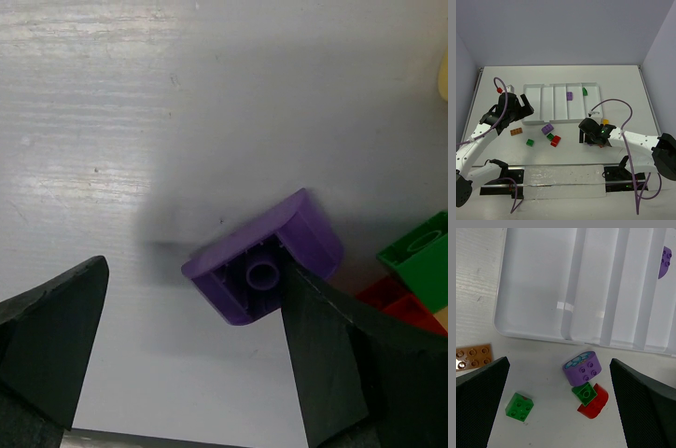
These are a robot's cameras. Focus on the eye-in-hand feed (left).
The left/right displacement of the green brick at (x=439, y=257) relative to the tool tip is 83 mm right.
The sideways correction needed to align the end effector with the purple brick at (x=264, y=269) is 30 mm right.
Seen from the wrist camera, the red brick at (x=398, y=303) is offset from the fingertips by 74 mm right.
